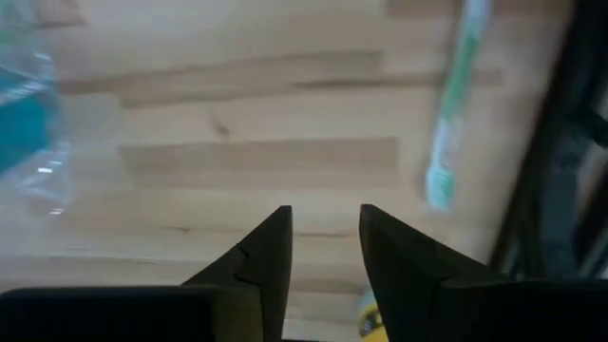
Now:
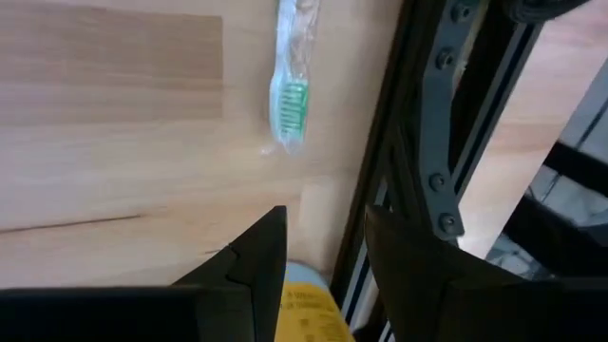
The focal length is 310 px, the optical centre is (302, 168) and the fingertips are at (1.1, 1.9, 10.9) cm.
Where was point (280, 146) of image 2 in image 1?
[433, 208]
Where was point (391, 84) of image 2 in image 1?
[524, 171]
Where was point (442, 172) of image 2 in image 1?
[562, 243]
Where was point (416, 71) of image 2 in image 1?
[542, 169]
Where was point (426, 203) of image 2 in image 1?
[544, 267]
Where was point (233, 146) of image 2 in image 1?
[400, 204]
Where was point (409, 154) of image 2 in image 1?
[534, 226]
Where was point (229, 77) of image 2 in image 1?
[400, 168]
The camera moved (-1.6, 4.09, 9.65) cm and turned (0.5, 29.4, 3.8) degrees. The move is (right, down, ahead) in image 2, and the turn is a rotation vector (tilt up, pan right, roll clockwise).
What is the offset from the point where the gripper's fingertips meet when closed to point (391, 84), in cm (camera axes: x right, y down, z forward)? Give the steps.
Match in image 1: (524, 171)
Lens distortion: small
With the camera's turn undone = (524, 171) rotated by (-0.5, -29.4, -3.8) degrees = (336, 166)
Parallax in y = 166 − 84 = 82 px
Pixels from centre = 166 − 168 = -2 px
Depth = (focal length × move down − pixels from centre × move ahead) ÷ parallax = (310 × 4.09 − (-2) × 9.65) ÷ 82 = (1267.9 − (-19.3)) ÷ 82 = 1287.2 ÷ 82 = 15.7 cm
Right of the camera = (x − centre x) × depth ÷ focal length = (391 − 302) × 15.7 ÷ 310 = 4.5 cm
Down from the camera = (y − centre y) × depth ÷ focal length = (84 − 168) × 15.7 ÷ 310 = -4.3 cm
Offset = (right, down, depth) − fingertips = (4.5, -4.3, 15.7) − (1.1, 1.9, 10.9) = (3.4, -6.2, 4.8) cm
If I closed now, would that point be between the fingertips? no
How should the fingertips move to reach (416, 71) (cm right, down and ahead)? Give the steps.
Match in image 1: (542, 169)
Lens distortion: small
With the camera's turn undone = (542, 169) rotated by (-0.5, -29.4, -3.8) degrees = (347, 163)
Parallax in y = 163 − 71 = 92 px
Pixels from centre = 163 − 168 = -5 px
Depth = (focal length × move down − pixels from centre × move ahead) ÷ parallax = (310 × 4.09 − (-5) × 9.65) ÷ 92 = (1267.9 − (-48.25)) ÷ 92 = 1316.15 ÷ 92 = 14.3 cm
Right of the camera = (x − centre x) × depth ÷ focal length = (416 − 302) × 14.3 ÷ 310 = 5.3 cm
Down from the camera = (y − centre y) × depth ÷ focal length = (71 − 168) × 14.3 ÷ 310 = -4.5 cm
Offset = (right, down, depth) − fingertips = (5.3, -4.5, 14.3) − (1.1, 1.9, 10.9) = (4.2, -6.4, 3.4) cm
If I closed now, would that point be between the fingertips? no
